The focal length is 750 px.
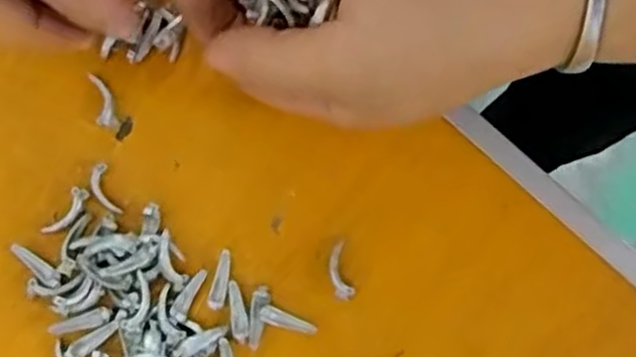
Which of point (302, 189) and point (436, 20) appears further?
point (302, 189)

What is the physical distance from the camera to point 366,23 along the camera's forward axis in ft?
0.656

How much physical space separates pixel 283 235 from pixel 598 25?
0.400ft

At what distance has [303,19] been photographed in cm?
23.7

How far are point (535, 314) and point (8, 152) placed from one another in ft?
0.632

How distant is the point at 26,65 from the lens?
0.872ft

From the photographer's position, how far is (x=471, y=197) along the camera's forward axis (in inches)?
10.44

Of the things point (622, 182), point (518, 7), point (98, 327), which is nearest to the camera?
point (518, 7)

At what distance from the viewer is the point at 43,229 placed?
25.5cm

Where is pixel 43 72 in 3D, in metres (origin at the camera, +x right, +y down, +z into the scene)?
(-0.099, -0.039, 0.266)

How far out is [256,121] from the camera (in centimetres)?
26.9

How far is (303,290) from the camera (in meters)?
0.258

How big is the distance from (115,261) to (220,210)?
0.130 ft

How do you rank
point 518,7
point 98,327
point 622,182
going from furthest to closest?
point 622,182 > point 98,327 > point 518,7

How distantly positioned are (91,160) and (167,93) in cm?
3.6

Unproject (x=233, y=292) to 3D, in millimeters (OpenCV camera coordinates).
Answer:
(-29, 39, 252)

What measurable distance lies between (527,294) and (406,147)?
0.065 m

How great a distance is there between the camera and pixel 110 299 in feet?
0.816

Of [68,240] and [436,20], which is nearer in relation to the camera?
[436,20]

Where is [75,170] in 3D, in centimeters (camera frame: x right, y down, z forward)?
(-8.6, -0.3, 26.1)

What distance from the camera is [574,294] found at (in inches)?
10.28

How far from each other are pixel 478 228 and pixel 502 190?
0.052ft

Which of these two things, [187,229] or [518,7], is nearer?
[518,7]
